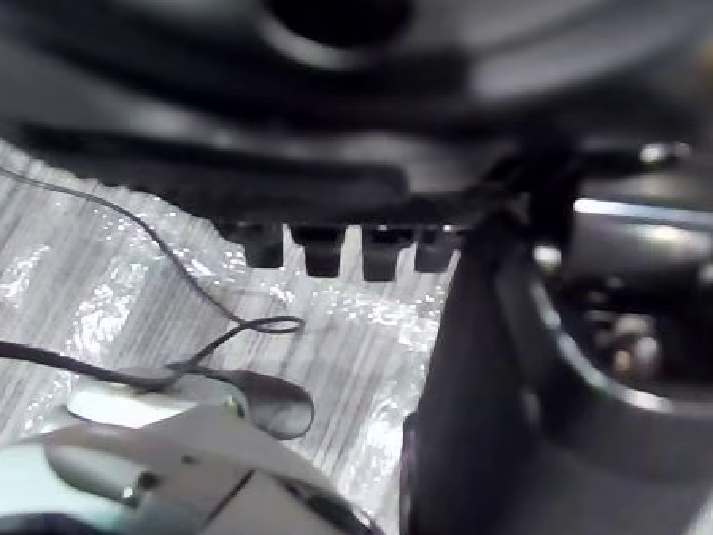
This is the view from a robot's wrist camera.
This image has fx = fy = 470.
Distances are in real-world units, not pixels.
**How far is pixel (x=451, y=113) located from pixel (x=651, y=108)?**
About 0.7 inches.

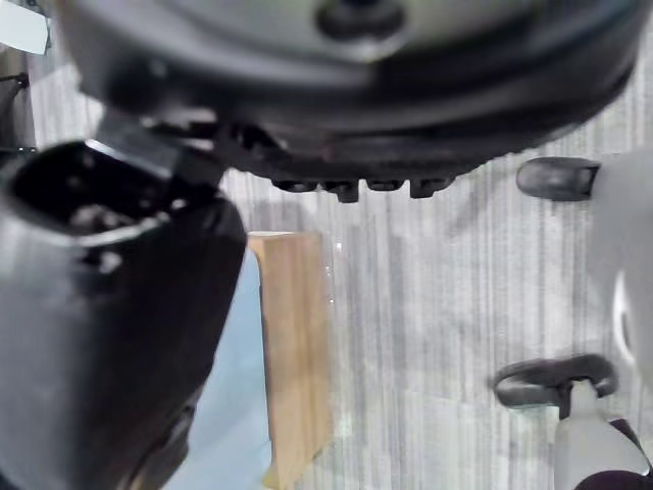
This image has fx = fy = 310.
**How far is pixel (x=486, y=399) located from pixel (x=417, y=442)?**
About 7.7 inches.

